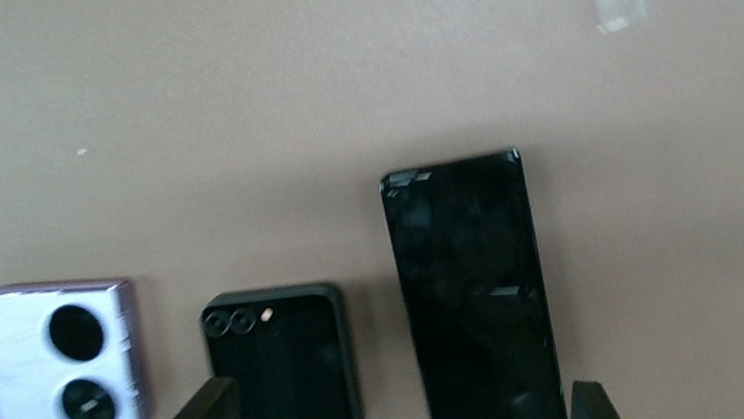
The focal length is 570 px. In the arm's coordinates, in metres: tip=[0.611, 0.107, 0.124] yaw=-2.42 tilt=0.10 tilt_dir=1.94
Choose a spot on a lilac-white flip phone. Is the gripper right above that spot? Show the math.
Lilac-white flip phone: pixel (60, 358)
Spot straight below the gripper: (429, 264)
Gap right in the picture ~ -0.193 m
Gap up in the picture ~ -0.048 m
Picture right, in the arm's axes = (cos(yaw), sin(yaw)) = (cos(-2.42), sin(-2.42)) = (-0.751, -0.661)
Picture up, in the arm's axes = (-sin(yaw), cos(yaw)) = (0.661, -0.751)
Move = gap right * picture right + gap up * picture up = -0.193 * (-0.751, -0.661) + (-0.048) * (0.661, -0.751) = (0.113, 0.164) m
New position = tip + move = (0.611, 0.107) + (0.113, 0.164) = (0.724, 0.271) m
Length of the move = sqrt(0.113**2 + 0.164**2) = 0.199 m
Lined up (within 0.02 m)? 0.199 >= 0.02, so no
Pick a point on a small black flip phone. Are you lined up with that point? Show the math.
Small black flip phone: pixel (283, 361)
Spot straight below the gripper: (429, 264)
Gap right in the picture ~ -0.077 m
Gap up in the picture ~ -0.052 m
Picture right, in the arm's axes = (cos(yaw), sin(yaw)) = (cos(-2.42), sin(-2.42)) = (-0.751, -0.661)
Picture up, in the arm's axes = (-sin(yaw), cos(yaw)) = (0.661, -0.751)
Move = gap right * picture right + gap up * picture up = -0.077 * (-0.751, -0.661) + (-0.052) * (0.661, -0.751) = (0.023, 0.090) m
New position = tip + move = (0.611, 0.107) + (0.023, 0.090) = (0.634, 0.197) m
Length of the move = sqrt(0.023**2 + 0.090**2) = 0.093 m
Lined up (within 0.02 m)? 0.093 >= 0.02, so no
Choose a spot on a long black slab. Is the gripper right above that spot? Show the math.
Long black slab: pixel (474, 302)
Spot straight below the gripper: (429, 264)
Gap right in the picture ~ 0.021 m
Gap up in the picture ~ -0.020 m
Picture right, in the arm's axes = (cos(yaw), sin(yaw)) = (cos(-2.42), sin(-2.42)) = (-0.751, -0.661)
Picture up, in the arm's axes = (-sin(yaw), cos(yaw)) = (0.661, -0.751)
Move = gap right * picture right + gap up * picture up = 0.021 * (-0.751, -0.661) + (-0.020) * (0.661, -0.751) = (-0.029, 0.001) m
New position = tip + move = (0.611, 0.107) + (-0.029, 0.001) = (0.582, 0.108) m
Length of the move = sqrt((-0.029)**2 + 0.001**2) = 0.029 m
Lined up (within 0.02 m)? 0.029 >= 0.02, so no
